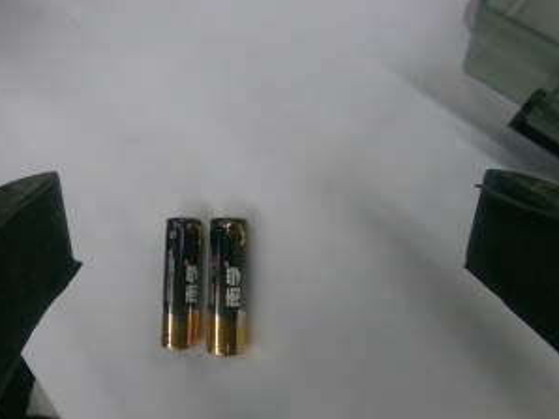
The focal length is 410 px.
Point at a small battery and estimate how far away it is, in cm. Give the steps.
Pixel: (226, 335)
Edge pixels: (226, 218), (226, 356)
Apparent size = 356 - 218 = 138 px
Real size ≈ 4.9 cm
Depth = focal length × real size / apparent size = 410 × 4.9 / 138 = 14.6 cm
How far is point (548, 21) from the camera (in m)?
0.131
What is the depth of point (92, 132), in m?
0.195
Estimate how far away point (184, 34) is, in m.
0.184
